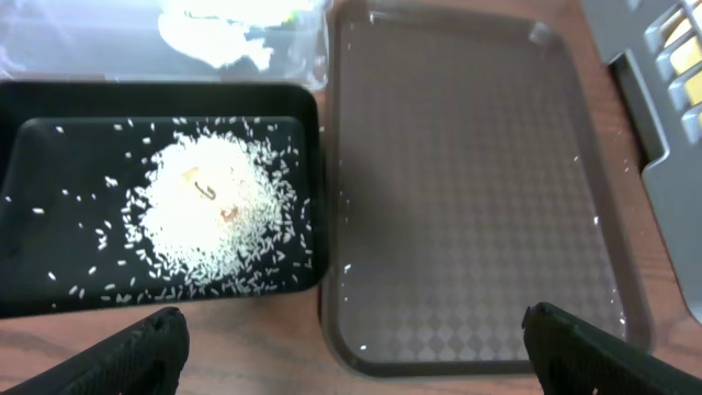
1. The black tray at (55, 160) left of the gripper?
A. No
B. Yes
B
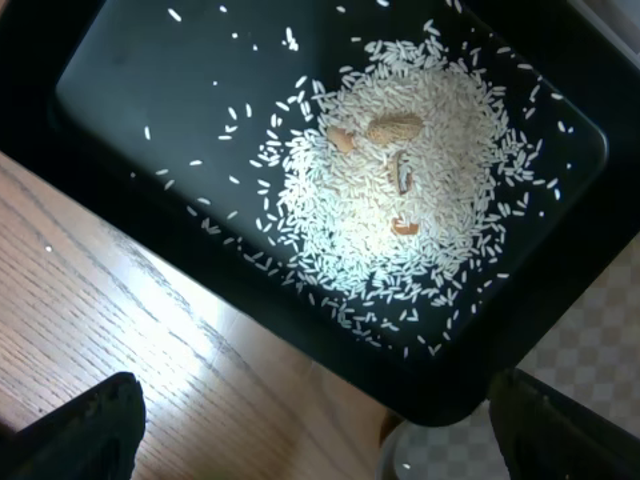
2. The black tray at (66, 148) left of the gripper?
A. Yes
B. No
A
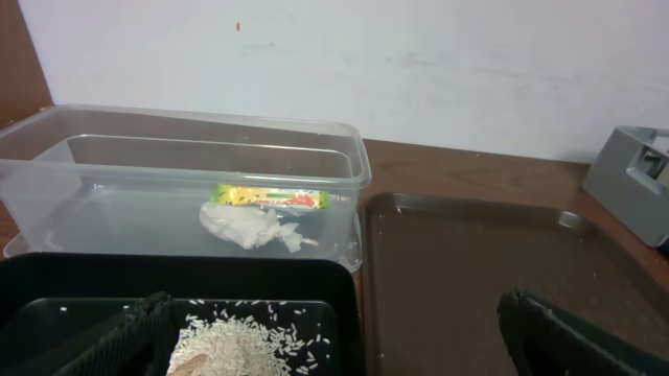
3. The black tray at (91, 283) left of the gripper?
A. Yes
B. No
A
